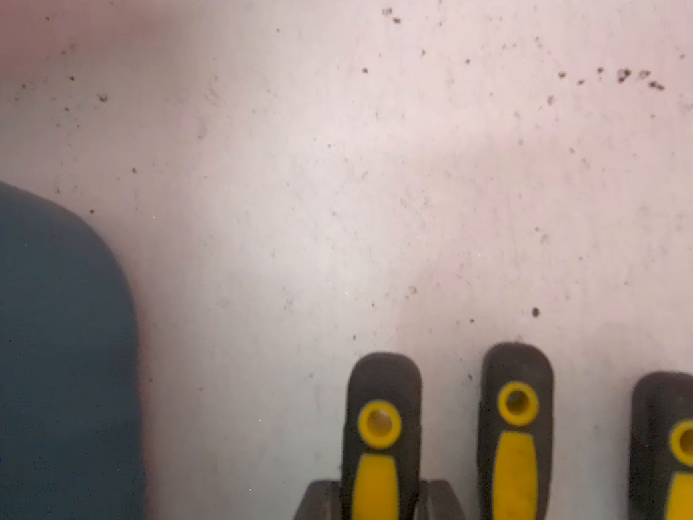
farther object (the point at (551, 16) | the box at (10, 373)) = the point at (551, 16)
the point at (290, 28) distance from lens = 130 mm
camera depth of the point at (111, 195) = 137 mm
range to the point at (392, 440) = 87 mm
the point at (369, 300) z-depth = 117 mm
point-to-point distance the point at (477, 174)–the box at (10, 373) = 107 mm
